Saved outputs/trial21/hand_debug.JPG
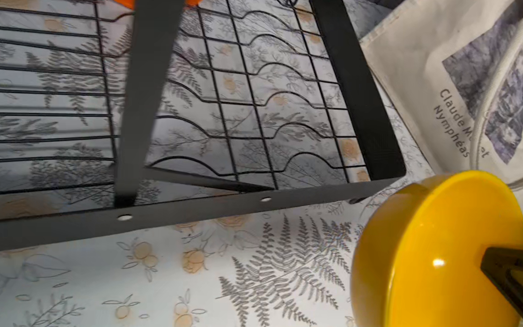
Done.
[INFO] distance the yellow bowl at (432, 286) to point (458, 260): 2.2 cm.
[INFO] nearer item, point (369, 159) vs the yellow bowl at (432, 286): The yellow bowl at (432, 286).
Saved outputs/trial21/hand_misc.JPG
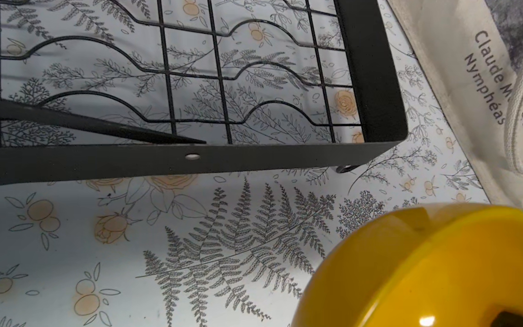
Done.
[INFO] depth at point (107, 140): 22.7 cm.
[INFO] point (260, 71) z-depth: 28.0 cm.
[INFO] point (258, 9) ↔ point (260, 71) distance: 6.1 cm.
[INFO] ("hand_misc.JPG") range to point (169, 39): 26.2 cm.
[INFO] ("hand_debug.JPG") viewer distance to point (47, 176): 24.9 cm.
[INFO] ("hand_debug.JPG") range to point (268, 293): 26.9 cm.
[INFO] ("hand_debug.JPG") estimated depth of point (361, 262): 14.4 cm.
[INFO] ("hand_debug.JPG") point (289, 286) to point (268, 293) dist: 2.2 cm.
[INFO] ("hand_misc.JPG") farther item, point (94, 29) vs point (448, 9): Point (448, 9).
